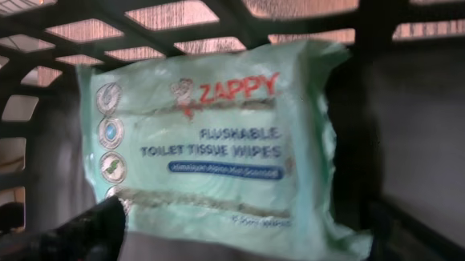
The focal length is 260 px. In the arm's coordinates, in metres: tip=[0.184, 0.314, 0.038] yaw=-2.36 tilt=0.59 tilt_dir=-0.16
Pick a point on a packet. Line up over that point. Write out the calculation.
Packet: pixel (209, 135)
Where the gripper would land: (243, 209)
Offset right in the image ≈ -0.011 m
Offset up in the image ≈ 0.027 m
Image right, in the arm's axes = (cos(yaw), sin(yaw)) = (cos(-2.36), sin(-2.36)) = (-0.710, -0.704)
Image up, in the arm's axes = (-sin(yaw), cos(yaw)) = (0.704, -0.710)
Move = offset right × image right + offset up × image up = -0.011 × (-0.710, -0.704) + 0.027 × (0.704, -0.710) = (0.027, -0.011) m
Goal = tip + move = (0.184, 0.314) + (0.027, -0.011) = (0.211, 0.303) m
Length of the move = √(0.027² + (-0.011)²) = 0.029 m
Already lined up (within 0.02 m)? 0.029 ≥ 0.02, so no
